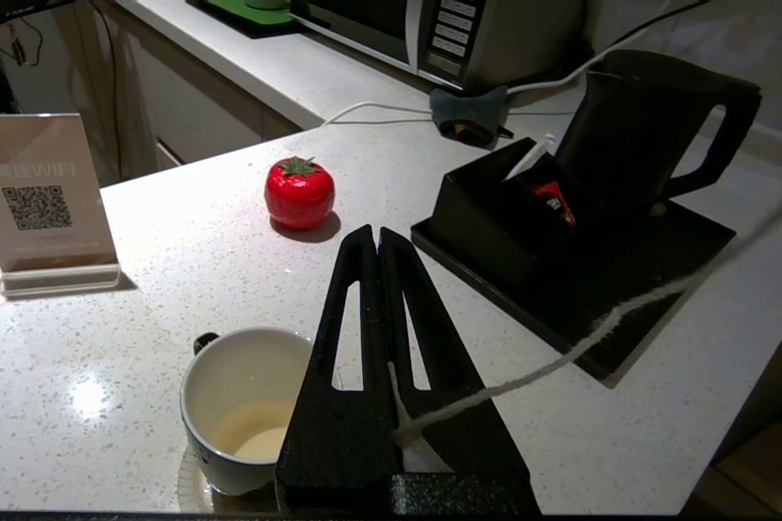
Operator: If the goal is to get the cup at [242, 381] farther from the photo's vertical midline, should I tap its left or right side?
1: right
2: left
Robot: 1: right
Operator: To tow the QR-code sign at [38, 206] further from the centre of the photo, which side of it should the rope be tied to, right or left?
1: right
2: left
Robot: 2: left
Operator: If the image were flipped only top to bottom, which side of the QR-code sign at [38, 206] would the black kettle at [653, 95] be on, left or right?
1: right
2: left
Robot: 1: right
Operator: If the robot clears objects from right to left in the image, which does it pick first, the black kettle at [653, 95] or the cup at [242, 381]?
1: the black kettle
2: the cup
Robot: 1: the black kettle
Operator: Would pulling the black tray at [666, 245] to the left bring it closer to the centre of the photo?
1: yes
2: no
Robot: 1: yes
Operator: Scanning the photo from top to bottom, which of the cup at [242, 381] or the black kettle at [653, 95] would you reach last?
1: the black kettle
2: the cup
Robot: 2: the cup
